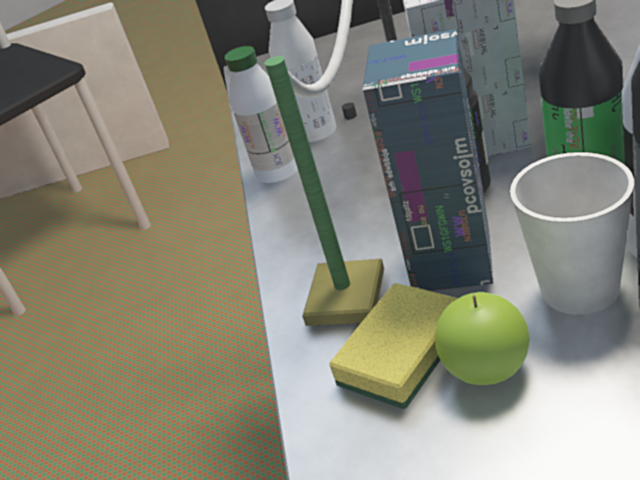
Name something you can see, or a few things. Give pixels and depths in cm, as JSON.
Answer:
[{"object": "sponge", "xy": [392, 347], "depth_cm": 61.7}]

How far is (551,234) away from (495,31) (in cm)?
25.3

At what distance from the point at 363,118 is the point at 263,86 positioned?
159 millimetres

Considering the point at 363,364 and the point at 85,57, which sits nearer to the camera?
the point at 363,364

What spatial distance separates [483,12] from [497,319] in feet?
1.024

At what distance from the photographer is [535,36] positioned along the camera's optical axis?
1.017 m

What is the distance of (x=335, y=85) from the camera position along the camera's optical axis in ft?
3.430

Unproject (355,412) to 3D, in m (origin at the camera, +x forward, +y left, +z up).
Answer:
(0.609, -0.026, -0.125)

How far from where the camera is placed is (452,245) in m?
0.662

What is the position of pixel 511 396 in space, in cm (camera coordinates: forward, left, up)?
(58.5, -13.3, -10.9)

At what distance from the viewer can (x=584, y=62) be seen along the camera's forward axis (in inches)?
24.94

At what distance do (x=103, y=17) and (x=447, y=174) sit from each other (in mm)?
1876

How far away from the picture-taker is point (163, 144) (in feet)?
8.255

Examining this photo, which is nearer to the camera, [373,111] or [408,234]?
[373,111]

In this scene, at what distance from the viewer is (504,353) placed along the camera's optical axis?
22.19 inches

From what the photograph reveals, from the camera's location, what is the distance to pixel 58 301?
2.024m

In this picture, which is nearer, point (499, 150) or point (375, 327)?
point (375, 327)

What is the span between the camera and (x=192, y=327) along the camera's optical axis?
1.818 m
